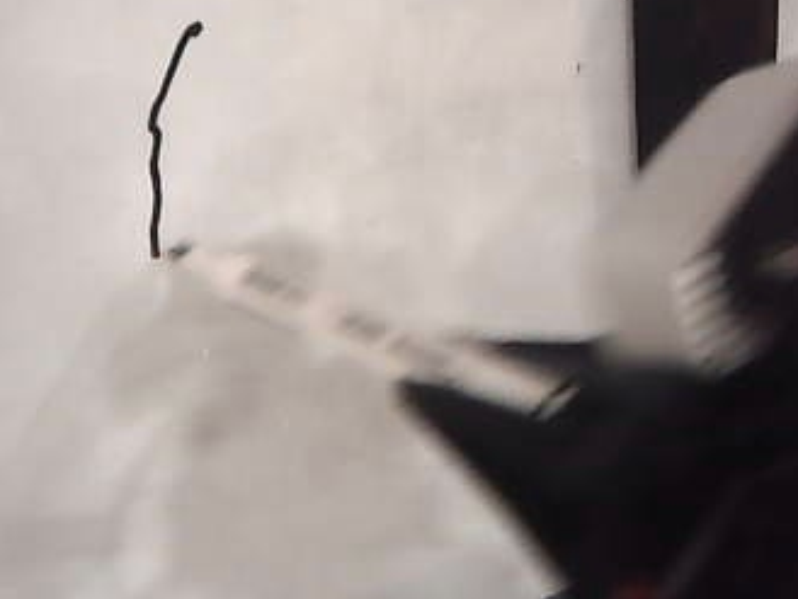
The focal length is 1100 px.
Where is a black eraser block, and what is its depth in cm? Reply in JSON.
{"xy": [702, 6], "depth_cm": 39.2}
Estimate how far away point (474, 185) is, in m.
0.400
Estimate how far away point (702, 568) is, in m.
0.216
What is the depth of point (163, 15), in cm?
30.9
